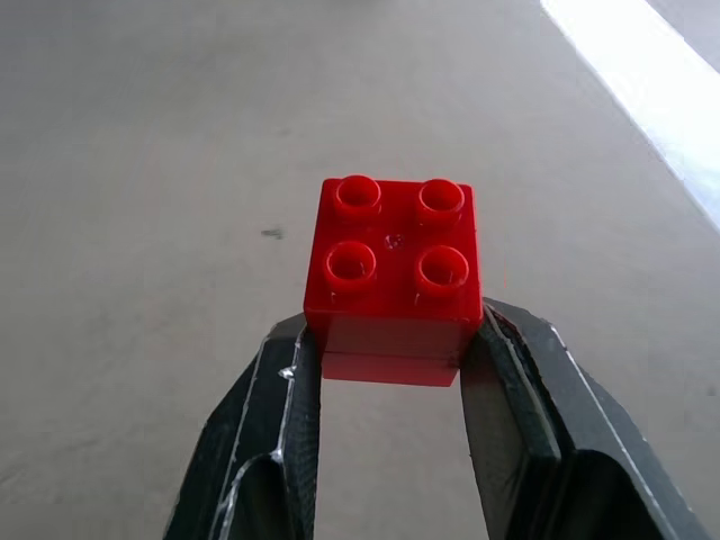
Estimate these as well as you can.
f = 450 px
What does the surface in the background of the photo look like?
It is a plain, mostly grey surface with a few small dark marks and a bright strip in the upper right corner.
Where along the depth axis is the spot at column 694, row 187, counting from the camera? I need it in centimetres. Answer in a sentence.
The spot at column 694, row 187 sits about 17.7 centimeters away.
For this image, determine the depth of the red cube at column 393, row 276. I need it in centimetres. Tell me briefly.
Estimated at 8.1 centimeters.
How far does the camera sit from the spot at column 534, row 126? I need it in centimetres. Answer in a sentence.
I'd say 19.1 centimeters.
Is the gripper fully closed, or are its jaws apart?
Its jaws are apart.
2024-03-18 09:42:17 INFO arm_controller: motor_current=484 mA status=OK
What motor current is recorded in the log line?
484 mA
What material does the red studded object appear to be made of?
It appears to be made of glossy, hard plastic.
